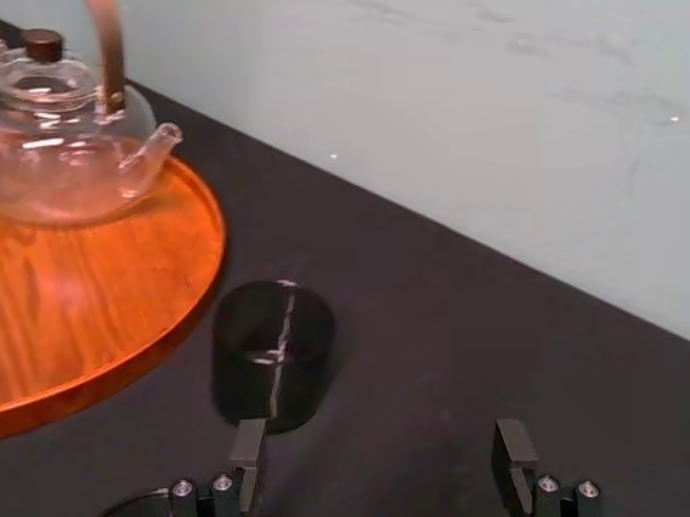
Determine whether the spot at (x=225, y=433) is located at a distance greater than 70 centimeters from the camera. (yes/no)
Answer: No
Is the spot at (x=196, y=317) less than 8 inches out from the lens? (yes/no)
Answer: No
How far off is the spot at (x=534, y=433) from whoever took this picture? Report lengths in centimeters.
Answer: 34.1 centimeters
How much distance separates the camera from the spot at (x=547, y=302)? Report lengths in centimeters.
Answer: 45.2 centimeters
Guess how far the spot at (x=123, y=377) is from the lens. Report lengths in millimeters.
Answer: 315 millimeters
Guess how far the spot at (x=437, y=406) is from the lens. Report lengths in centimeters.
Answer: 34.6 centimeters
